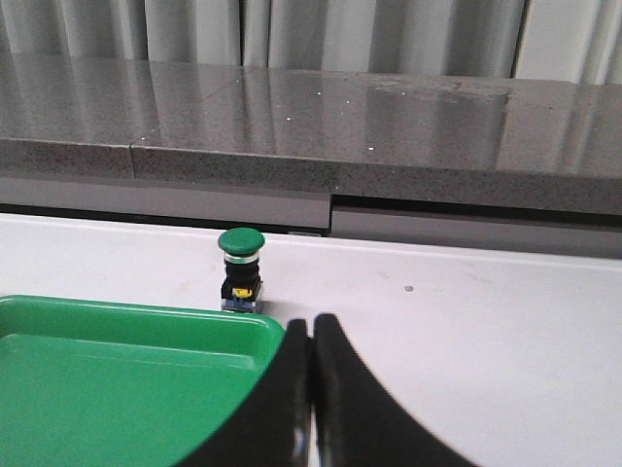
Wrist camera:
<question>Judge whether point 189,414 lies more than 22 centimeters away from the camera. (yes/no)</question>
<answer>Yes</answer>
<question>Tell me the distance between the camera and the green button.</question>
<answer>Approximately 39.0 centimeters</answer>
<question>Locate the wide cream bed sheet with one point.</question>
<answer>I don't see any wide cream bed sheet in this image.</answer>
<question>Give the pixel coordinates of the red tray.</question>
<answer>I don't see a red tray.</answer>
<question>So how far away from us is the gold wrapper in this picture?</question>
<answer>I can't answer that: there isn't a gold wrapper in the photo.</answer>
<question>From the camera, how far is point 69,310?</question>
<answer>Approximately 38.6 centimeters</answer>
